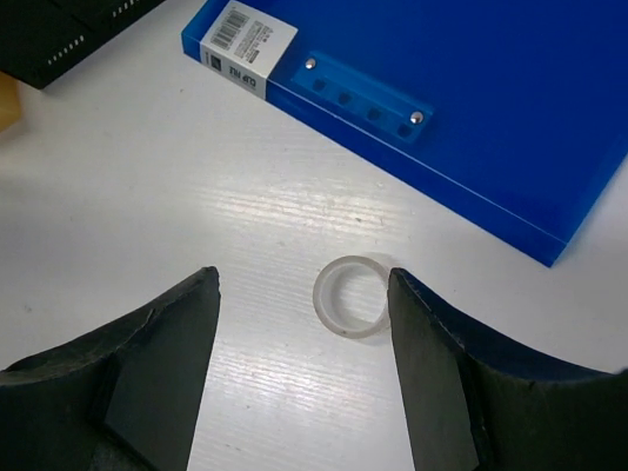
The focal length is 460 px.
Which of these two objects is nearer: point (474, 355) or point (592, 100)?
point (474, 355)

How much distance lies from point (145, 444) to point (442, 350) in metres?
0.058

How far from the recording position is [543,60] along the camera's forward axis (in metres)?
0.272

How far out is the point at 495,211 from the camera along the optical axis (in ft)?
0.871

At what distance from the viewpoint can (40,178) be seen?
1.338 feet

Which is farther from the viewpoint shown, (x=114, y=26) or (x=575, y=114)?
(x=114, y=26)

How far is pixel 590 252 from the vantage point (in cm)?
25.1

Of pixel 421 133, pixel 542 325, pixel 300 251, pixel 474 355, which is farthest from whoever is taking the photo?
pixel 300 251

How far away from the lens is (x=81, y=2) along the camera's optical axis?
362 millimetres

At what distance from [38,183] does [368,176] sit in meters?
0.300

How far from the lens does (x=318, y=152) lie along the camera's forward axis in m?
0.318

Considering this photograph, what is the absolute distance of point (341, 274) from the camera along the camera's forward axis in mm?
297

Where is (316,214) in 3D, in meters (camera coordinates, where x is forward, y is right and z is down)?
(0.311, 0.002, -0.014)

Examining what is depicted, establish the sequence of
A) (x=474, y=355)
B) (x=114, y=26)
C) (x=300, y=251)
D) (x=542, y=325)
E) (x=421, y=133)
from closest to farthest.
(x=474, y=355) → (x=542, y=325) → (x=421, y=133) → (x=300, y=251) → (x=114, y=26)

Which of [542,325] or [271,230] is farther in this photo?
[271,230]

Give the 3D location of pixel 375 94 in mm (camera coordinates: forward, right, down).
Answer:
(300, 40, -92)

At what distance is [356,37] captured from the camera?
1.025 ft

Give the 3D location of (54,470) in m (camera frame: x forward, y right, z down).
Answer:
(0.063, -0.035, 0.032)

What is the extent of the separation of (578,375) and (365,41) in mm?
289

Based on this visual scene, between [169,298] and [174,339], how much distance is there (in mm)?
14

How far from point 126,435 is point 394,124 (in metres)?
0.250

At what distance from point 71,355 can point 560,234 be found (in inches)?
9.74

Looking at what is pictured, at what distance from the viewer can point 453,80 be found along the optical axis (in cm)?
28.7
